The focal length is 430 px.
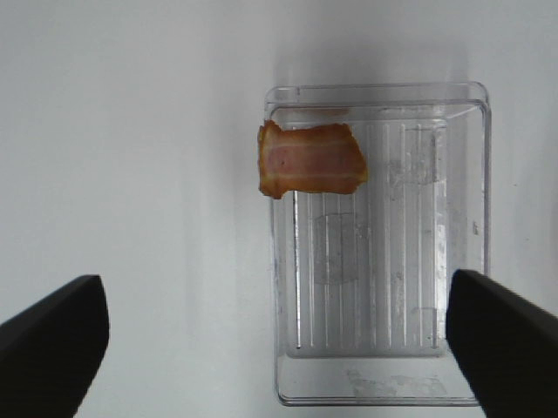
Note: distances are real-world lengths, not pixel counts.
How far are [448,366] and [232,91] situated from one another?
0.25m

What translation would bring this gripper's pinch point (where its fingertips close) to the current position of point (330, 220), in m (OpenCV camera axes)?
(0.039, -0.009, 0.190)

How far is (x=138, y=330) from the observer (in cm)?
31.7

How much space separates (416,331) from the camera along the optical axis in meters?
0.32

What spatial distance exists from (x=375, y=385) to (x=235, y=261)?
0.12 m

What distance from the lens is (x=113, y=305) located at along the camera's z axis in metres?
0.32

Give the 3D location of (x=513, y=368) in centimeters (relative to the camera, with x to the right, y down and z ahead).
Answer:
(5.0, 3.8, 9.3)

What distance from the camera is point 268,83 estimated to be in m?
0.30

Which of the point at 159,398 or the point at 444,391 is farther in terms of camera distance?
the point at 159,398

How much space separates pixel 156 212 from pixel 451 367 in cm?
24.3

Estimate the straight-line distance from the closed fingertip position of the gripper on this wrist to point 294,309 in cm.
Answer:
20.3

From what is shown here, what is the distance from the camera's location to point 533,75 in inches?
11.88

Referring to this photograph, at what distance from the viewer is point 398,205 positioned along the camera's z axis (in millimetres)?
309

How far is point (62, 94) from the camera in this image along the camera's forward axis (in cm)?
30.6

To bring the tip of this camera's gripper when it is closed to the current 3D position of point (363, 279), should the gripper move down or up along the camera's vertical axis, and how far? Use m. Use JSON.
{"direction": "down", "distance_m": 0.034}

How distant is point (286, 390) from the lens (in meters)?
0.28

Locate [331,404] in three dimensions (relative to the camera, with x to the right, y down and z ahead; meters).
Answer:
(0.034, 0.133, 0.268)

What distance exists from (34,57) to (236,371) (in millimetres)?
267

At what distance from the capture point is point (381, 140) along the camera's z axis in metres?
0.31

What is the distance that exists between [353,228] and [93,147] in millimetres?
195

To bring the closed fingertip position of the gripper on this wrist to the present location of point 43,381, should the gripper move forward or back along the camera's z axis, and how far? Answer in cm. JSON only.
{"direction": "back", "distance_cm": 3.1}

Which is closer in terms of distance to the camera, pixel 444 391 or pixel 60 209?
pixel 444 391

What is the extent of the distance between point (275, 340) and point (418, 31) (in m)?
0.24

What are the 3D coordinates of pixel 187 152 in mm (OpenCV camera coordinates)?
(-65, -27, 308)
